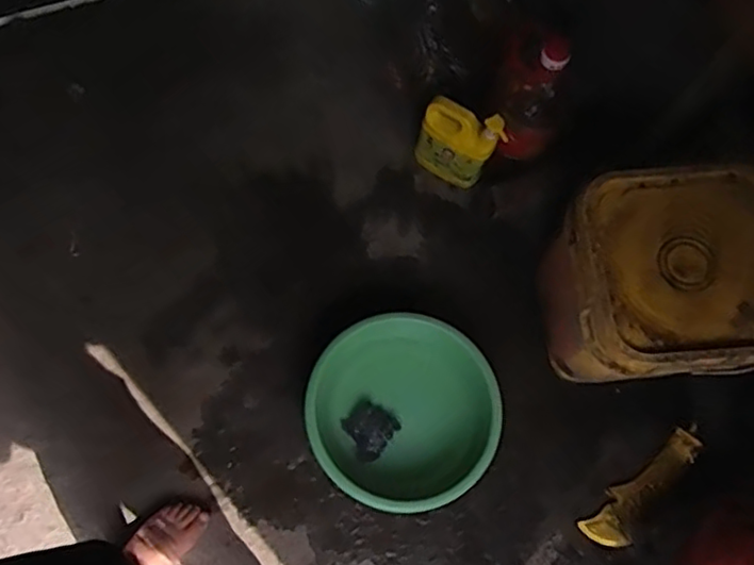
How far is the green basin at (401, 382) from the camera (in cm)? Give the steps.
Endpoints: (402, 312), (402, 513)
True size ≈ 38.3 cm
Apparent size = 513 − 312 = 201 px
Focal length ≈ 660 px
Distance = focal length × true size ÷ apparent size = 660 × 38.3 ÷ 201 = 125.8 cm
